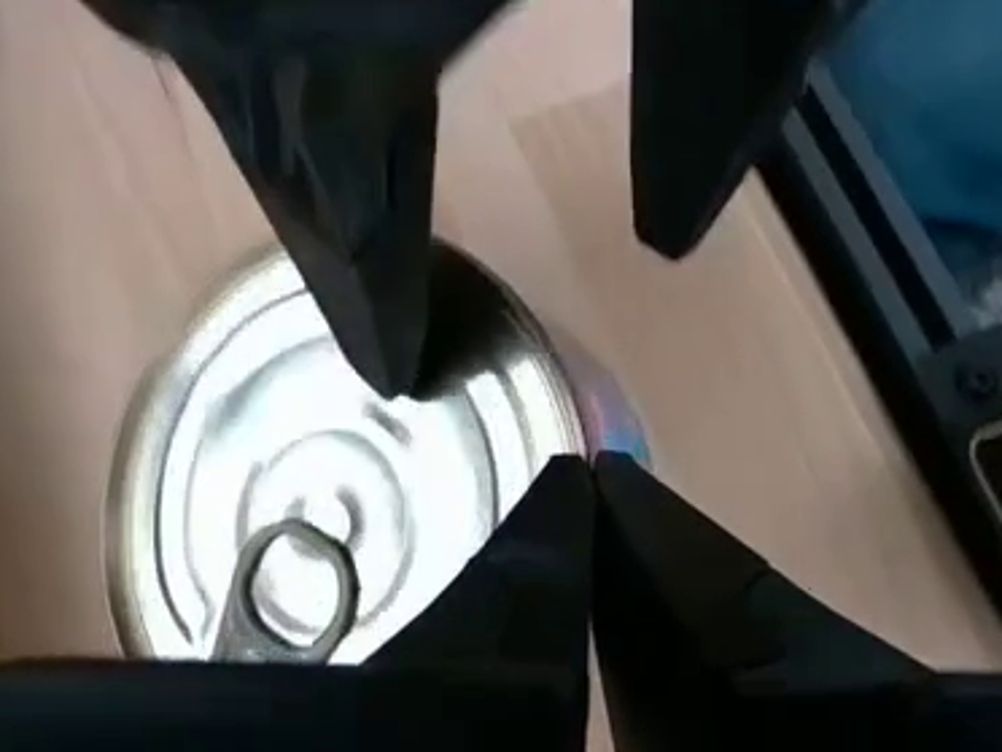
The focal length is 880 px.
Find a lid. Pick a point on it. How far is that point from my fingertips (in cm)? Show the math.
Where the fingertips would meet: at (573, 503), depth ≈ 11.0 cm
Lid: at (265, 440), depth ≈ 12.8 cm
Ahead = object depth - fingertip depth = 12.8 - 11.0 = 1.8 cm
Right of the fingertips ≈ -4.3 cm
Down from the fingertips ≈ -0.6 cm
Straight-line distance = sqrt(ahead^2 + right^2 + down^2) = sqrt(1.8^2 + (-4.3)^2 + (-0.6)^2) = 4.7 cm
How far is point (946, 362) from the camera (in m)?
0.183
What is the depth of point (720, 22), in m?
0.142
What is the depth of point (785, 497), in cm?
17.9
